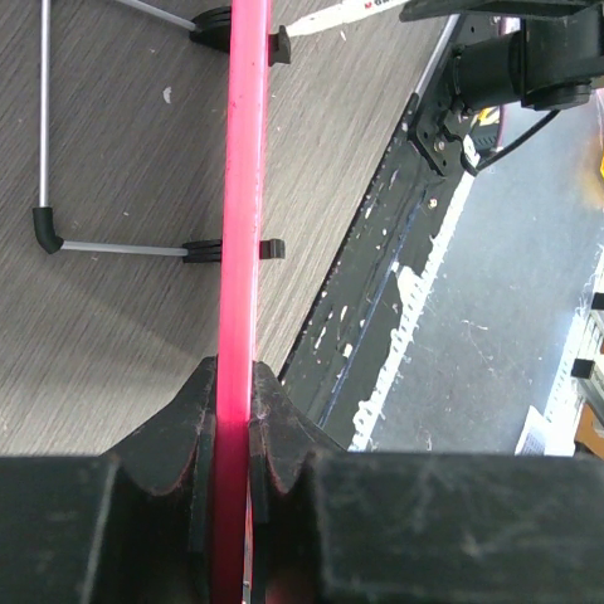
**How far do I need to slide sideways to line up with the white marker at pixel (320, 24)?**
4.1 centimeters to the right

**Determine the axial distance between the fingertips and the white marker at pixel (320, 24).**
about 19.0 centimeters

